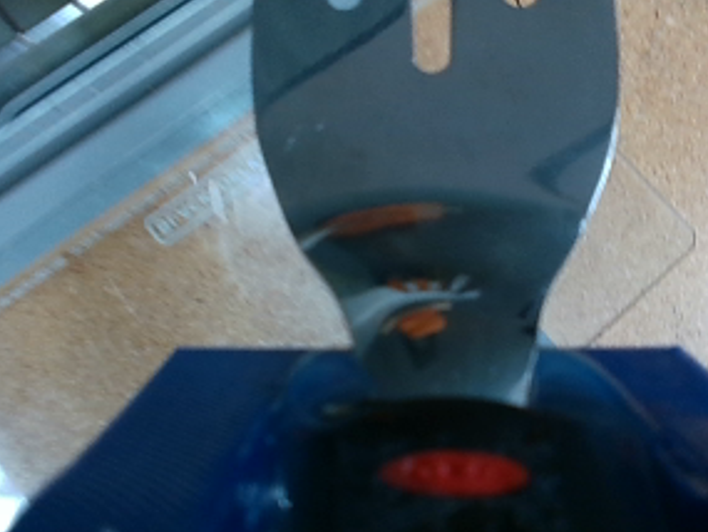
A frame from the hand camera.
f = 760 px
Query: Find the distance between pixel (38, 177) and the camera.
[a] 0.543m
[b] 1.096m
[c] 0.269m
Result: [c] 0.269m
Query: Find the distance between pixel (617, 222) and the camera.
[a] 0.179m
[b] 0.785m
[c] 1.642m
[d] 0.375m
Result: [d] 0.375m
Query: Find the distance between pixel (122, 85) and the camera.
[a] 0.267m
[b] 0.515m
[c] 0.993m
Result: [a] 0.267m
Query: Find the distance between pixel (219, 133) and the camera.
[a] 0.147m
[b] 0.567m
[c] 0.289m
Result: [c] 0.289m
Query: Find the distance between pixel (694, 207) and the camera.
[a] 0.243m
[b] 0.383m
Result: [b] 0.383m
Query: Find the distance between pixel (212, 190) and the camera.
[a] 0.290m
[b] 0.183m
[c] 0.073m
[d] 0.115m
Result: [a] 0.290m
